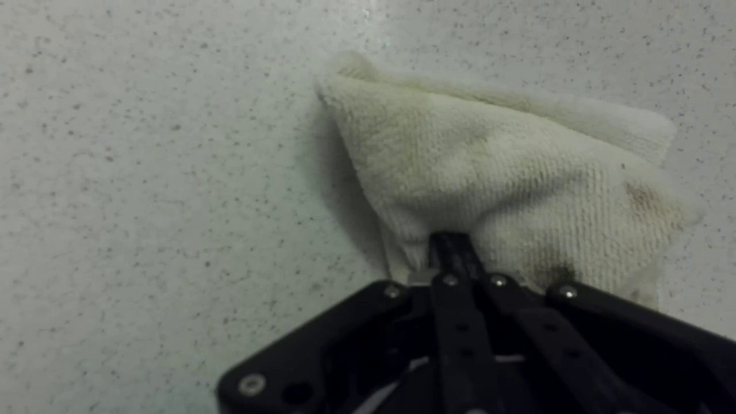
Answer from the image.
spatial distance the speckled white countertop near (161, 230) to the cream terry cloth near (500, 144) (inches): 5.3
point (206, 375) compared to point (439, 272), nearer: point (439, 272)
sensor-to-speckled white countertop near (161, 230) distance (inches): 6.6
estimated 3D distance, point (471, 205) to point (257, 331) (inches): 4.0
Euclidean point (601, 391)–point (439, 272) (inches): 2.5
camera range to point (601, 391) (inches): 3.0
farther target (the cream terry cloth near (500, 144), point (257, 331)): point (257, 331)
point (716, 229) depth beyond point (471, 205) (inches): 2.4
